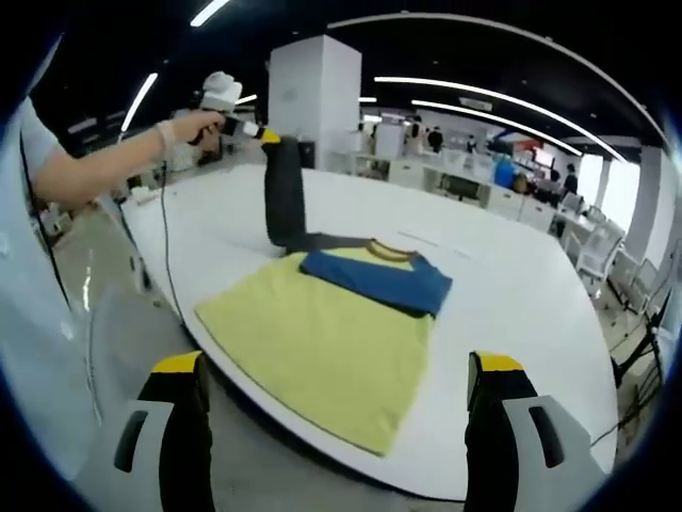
(1) Need to know the nearer one: the spot at pixel (x=342, y=184) or the dark sleeve at pixel (x=283, y=197).
(1) the spot at pixel (x=342, y=184)
(2) the dark sleeve at pixel (x=283, y=197)
Solution: 2
(2) closer one? the white tabletop at pixel (x=512, y=288) / the spot at pixel (x=298, y=418)
(1) the white tabletop at pixel (x=512, y=288)
(2) the spot at pixel (x=298, y=418)
Solution: 2
(3) Tell me the distance between the camera and the spot at pixel (x=351, y=208).
(1) 2.821 m
(2) 1.520 m
(3) 0.819 m
(4) 5.233 m
Solution: 3
(4) Along the viewing direction, how far away is the spot at pixel (x=213, y=208)?
(1) 0.810 m
(2) 1.437 m
Solution: 1
(5) Between the spot at pixel (x=214, y=124) and the spot at pixel (x=184, y=214), which is further from where the shot was taken?
(1) the spot at pixel (x=214, y=124)
(2) the spot at pixel (x=184, y=214)
Solution: 2
(6) i need the depth for the spot at pixel (x=239, y=223)
(1) 5.998 m
(2) 1.401 m
(3) 2.898 m
(4) 0.677 m
Solution: 4
